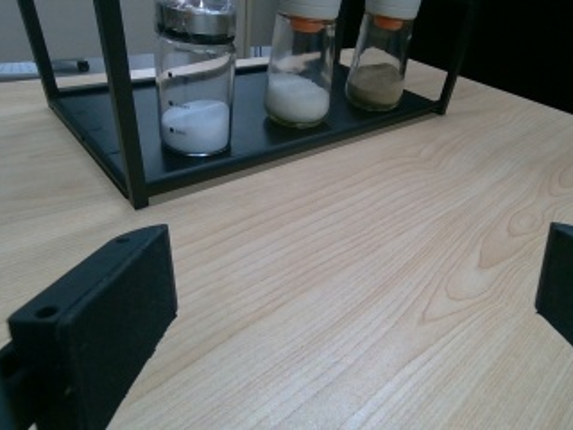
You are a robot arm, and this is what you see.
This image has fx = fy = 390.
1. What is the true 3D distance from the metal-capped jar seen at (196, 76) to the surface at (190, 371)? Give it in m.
Around 0.201 meters.
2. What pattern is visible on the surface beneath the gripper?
The surface displays a wood-grain pattern.
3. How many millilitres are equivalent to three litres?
3000 millilitres
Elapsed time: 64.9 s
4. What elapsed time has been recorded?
64.9 s
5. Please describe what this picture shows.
Two black gripper fingers are seen above a light wooden surface, with three glass containers of powdery or granular contents standing on a black-framed rack behind them.
